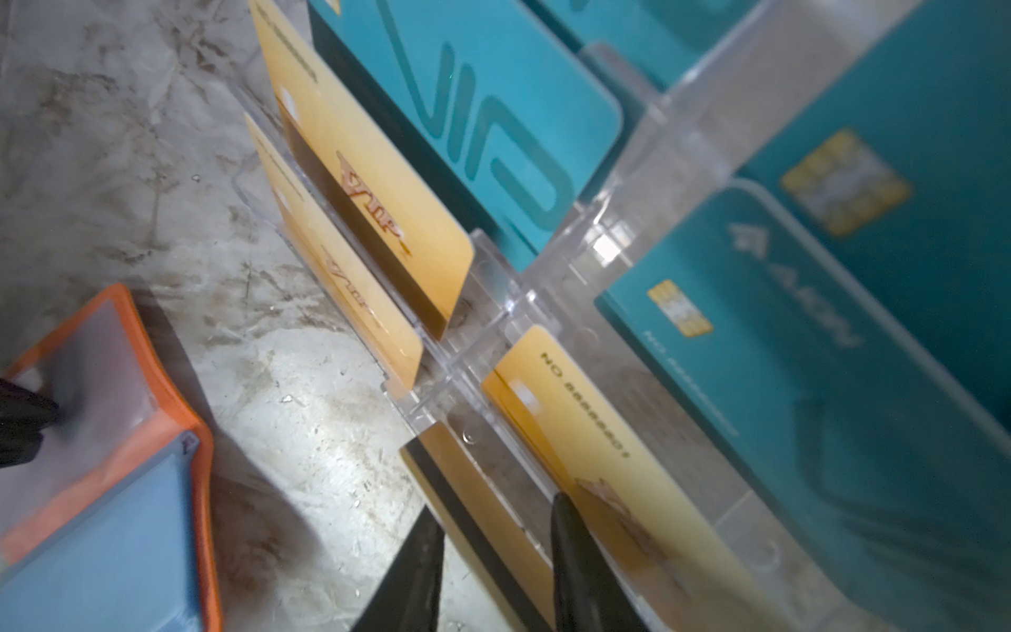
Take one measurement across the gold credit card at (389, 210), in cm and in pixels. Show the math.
True span ≈ 8.5 cm
Endpoints: (265, 58), (459, 296)
Span in pixels = sqrt((459 - 265)^2 + (296 - 58)^2) = 307 px
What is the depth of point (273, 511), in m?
0.144
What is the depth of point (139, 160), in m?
0.165
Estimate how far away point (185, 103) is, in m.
0.164
